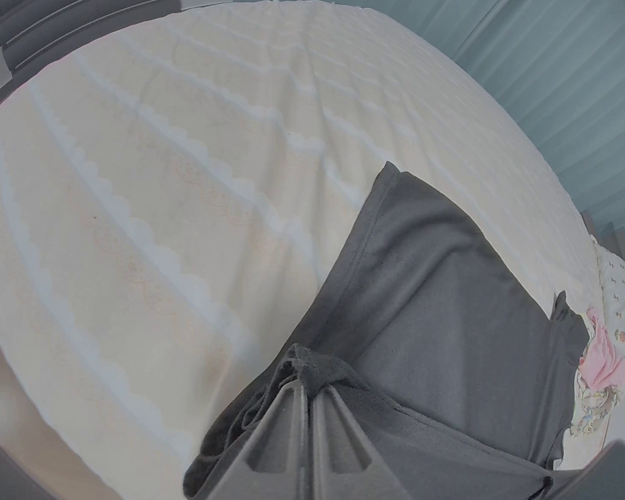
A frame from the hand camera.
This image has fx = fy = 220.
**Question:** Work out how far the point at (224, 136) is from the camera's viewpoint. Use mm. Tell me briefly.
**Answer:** Depth: 182mm.

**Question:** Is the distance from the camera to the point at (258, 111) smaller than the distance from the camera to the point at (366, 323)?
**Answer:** No.

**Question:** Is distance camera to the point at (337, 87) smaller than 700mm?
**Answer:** Yes.

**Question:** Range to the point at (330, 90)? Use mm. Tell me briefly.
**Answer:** Looks like 260mm.

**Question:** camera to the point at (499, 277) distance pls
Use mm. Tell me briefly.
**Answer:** Close to 224mm.

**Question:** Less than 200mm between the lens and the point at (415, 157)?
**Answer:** No.

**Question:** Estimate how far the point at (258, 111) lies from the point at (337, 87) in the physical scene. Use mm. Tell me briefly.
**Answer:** Best guess: 137mm.

